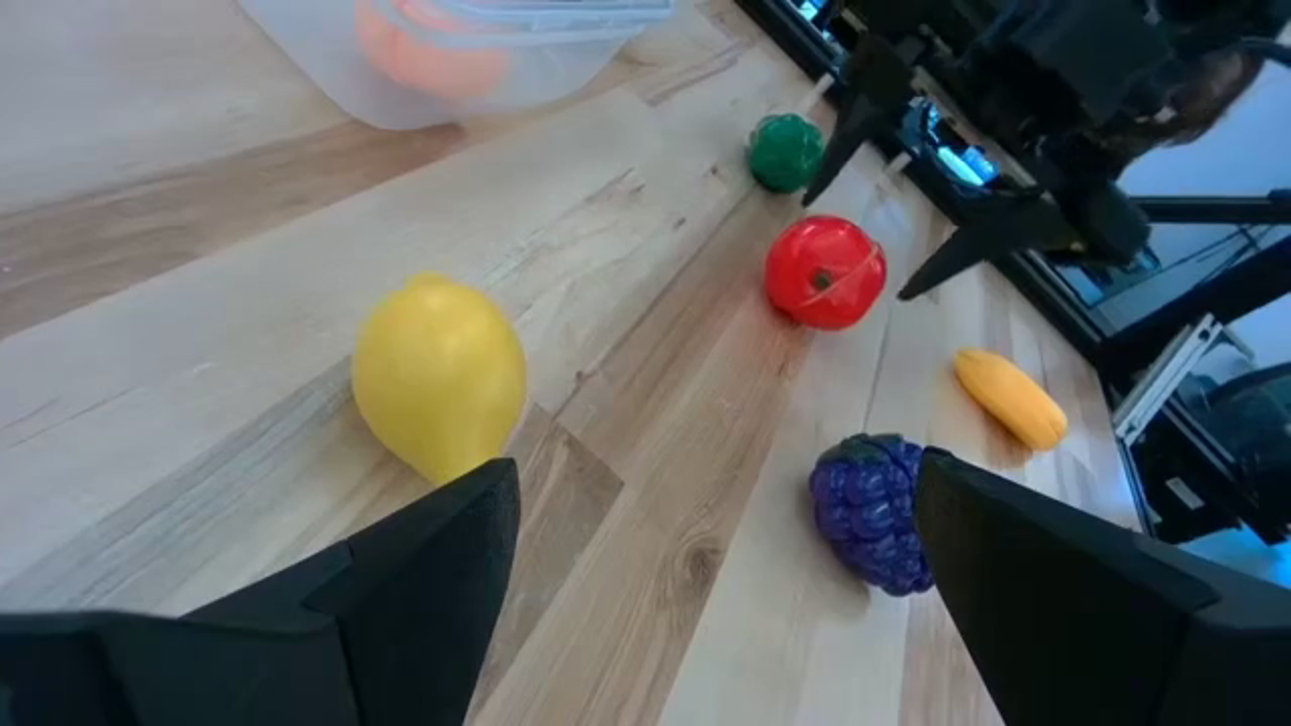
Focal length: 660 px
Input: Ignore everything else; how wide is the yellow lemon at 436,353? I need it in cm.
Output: 4.4 centimetres.
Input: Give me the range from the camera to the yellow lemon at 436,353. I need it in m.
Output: 0.153 metres.
